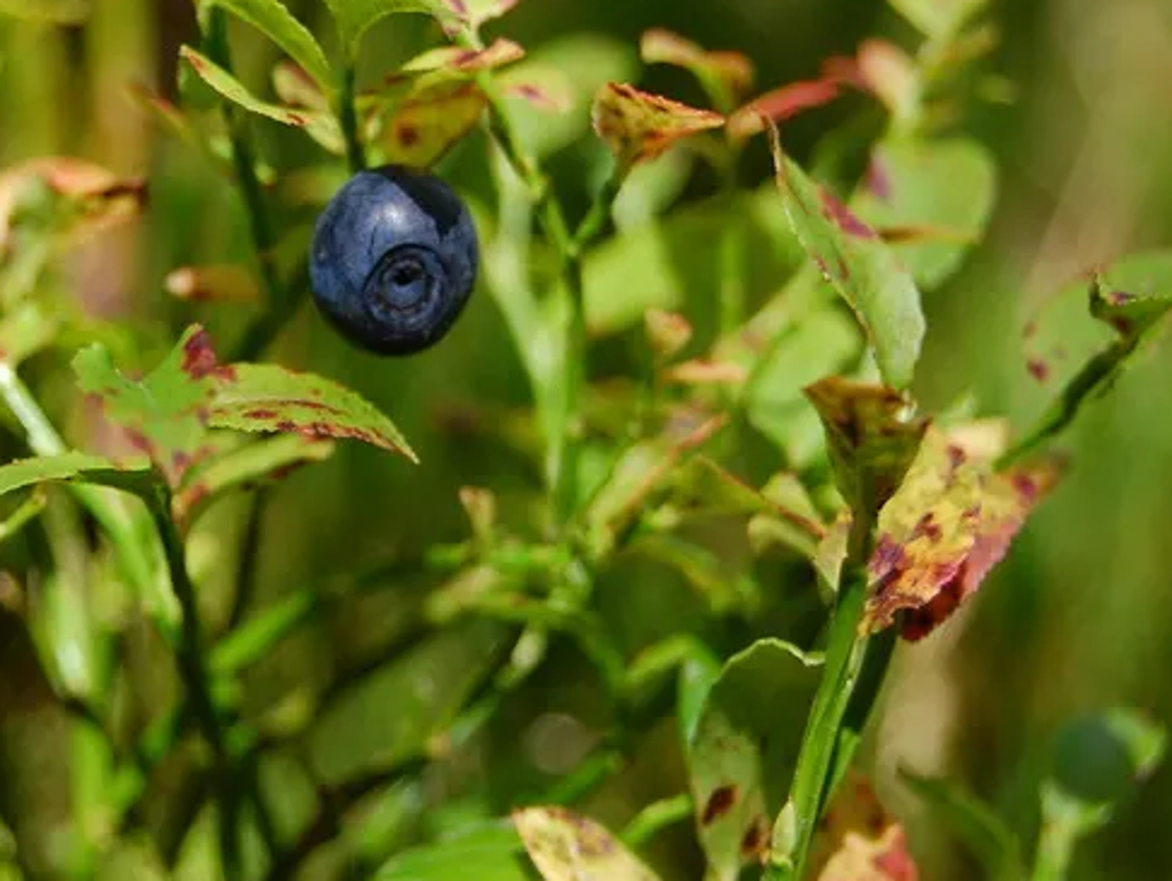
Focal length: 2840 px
The blueberry has a depth from the camera of 13 cm.
